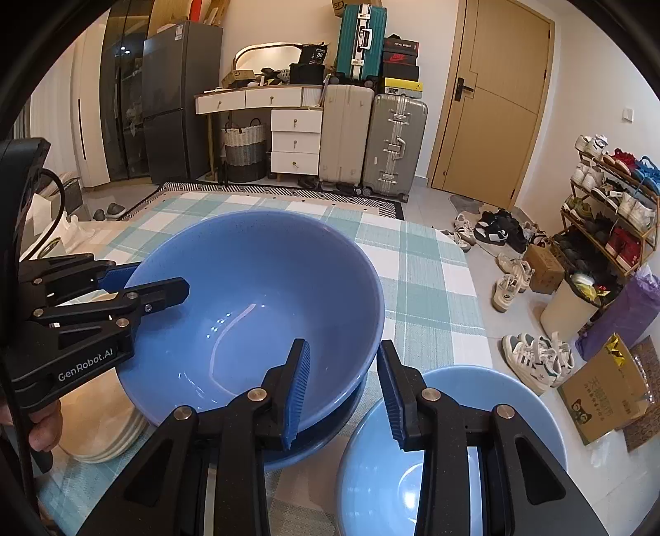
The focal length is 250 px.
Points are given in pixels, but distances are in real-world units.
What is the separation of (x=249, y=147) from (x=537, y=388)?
238.2cm

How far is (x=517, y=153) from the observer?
74.87 inches

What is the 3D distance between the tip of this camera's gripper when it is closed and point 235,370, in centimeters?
11.0

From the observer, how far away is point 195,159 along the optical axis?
1814mm

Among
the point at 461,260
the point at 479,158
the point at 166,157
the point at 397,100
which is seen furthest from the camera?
the point at 479,158

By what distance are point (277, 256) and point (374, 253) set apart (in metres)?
0.25

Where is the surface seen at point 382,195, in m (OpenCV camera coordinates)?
(0.319, -0.702, 1.875)

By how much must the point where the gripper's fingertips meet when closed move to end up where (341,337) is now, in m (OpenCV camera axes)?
(-0.001, 0.000, 0.045)

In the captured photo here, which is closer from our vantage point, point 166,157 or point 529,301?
point 529,301

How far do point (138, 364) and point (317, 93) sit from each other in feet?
6.37

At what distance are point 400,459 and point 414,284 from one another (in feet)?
0.87

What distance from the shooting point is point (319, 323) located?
197 millimetres

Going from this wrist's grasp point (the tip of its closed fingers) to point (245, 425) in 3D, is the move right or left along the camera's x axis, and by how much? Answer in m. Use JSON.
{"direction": "left", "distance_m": 0.031}

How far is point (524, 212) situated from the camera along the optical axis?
2.17 metres

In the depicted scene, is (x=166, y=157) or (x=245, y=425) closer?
(x=245, y=425)

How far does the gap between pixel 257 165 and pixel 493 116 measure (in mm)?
2272

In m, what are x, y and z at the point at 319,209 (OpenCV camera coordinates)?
(-0.050, -0.167, 0.541)

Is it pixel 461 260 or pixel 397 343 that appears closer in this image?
pixel 397 343

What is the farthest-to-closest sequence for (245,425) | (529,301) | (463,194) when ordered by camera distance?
(463,194) → (529,301) → (245,425)

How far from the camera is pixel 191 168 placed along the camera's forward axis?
5.944ft

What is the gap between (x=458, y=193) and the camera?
7.516 feet

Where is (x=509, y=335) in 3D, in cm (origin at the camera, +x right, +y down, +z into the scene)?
(72.4, 22.0, 90.6)

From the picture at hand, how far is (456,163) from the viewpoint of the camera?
209.1cm

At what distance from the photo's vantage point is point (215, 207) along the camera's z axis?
52.1cm

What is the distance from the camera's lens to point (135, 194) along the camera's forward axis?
174.5cm

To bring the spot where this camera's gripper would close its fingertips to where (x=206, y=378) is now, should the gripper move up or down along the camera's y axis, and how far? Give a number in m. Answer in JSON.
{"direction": "down", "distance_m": 0.039}

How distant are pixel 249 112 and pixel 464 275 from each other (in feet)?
7.16
